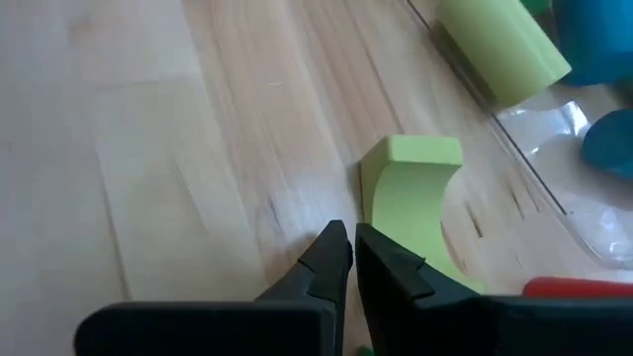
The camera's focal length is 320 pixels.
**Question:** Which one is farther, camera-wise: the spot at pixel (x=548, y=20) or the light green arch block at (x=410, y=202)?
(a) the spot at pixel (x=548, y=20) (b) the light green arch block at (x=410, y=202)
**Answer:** a

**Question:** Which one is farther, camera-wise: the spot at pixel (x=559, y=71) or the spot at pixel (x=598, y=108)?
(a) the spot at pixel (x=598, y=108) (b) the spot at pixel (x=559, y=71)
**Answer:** a

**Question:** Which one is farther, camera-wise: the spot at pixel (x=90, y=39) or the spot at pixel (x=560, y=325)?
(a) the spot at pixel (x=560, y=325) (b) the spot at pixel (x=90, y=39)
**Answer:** b

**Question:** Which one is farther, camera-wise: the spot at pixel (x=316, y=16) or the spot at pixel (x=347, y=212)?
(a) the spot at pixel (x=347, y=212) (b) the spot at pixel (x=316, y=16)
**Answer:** b

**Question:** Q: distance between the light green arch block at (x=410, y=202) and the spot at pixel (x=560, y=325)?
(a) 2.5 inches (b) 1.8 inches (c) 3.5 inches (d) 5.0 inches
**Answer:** c

